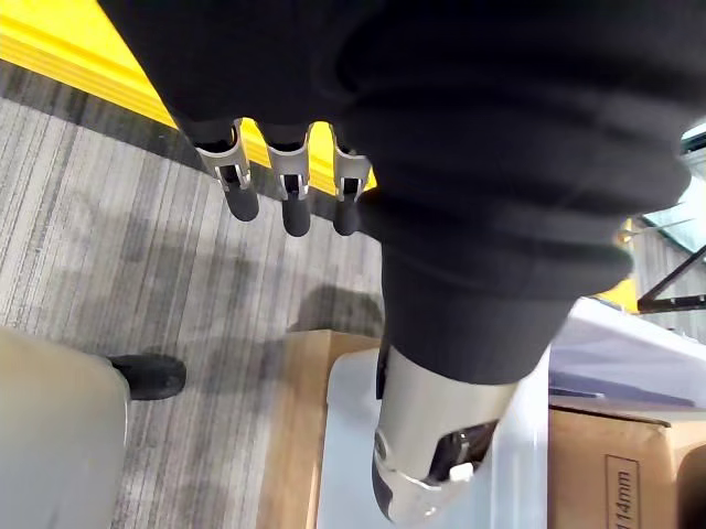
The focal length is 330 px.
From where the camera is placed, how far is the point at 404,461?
3.60 inches

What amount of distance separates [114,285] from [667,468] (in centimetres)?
63.8

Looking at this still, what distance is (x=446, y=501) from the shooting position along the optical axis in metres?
0.101

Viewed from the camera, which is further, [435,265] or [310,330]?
[310,330]

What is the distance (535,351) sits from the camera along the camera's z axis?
0.223 ft

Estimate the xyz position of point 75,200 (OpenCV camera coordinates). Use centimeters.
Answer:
(-42.9, -11.4, 50.3)

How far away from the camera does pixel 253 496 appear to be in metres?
0.558

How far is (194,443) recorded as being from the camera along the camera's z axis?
531 millimetres

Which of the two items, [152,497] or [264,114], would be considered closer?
[264,114]

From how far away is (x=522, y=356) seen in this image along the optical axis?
6.8 cm

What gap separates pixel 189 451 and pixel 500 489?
1.616 feet

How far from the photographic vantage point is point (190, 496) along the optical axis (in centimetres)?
51.9

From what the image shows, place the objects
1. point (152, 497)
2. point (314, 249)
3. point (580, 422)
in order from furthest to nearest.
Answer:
point (314, 249)
point (152, 497)
point (580, 422)

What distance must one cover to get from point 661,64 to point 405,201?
3.9 centimetres

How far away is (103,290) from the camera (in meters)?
0.501

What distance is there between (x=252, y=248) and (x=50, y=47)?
353 millimetres

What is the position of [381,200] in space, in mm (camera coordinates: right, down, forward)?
(4, -15, 66)

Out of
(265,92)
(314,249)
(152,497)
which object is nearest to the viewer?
(265,92)

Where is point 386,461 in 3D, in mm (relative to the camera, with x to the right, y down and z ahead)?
(7, 54, 96)

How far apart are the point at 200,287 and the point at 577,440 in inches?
21.50

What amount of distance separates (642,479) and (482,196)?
0.226 m

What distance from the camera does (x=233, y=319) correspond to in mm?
581

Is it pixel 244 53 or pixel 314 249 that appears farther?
pixel 314 249
